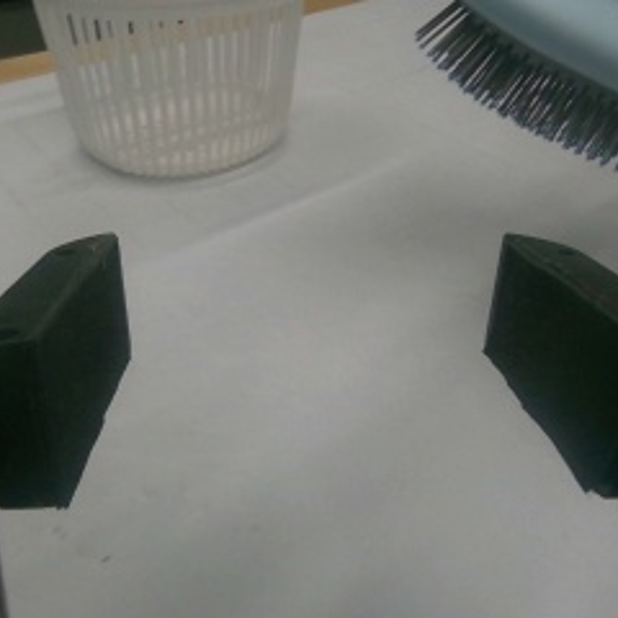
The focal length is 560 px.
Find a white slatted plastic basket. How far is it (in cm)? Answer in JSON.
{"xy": [176, 68], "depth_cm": 25.6}
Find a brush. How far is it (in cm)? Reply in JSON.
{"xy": [575, 65], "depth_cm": 18.3}
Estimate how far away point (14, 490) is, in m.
0.078
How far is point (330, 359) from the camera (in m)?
0.212
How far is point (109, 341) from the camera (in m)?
0.100
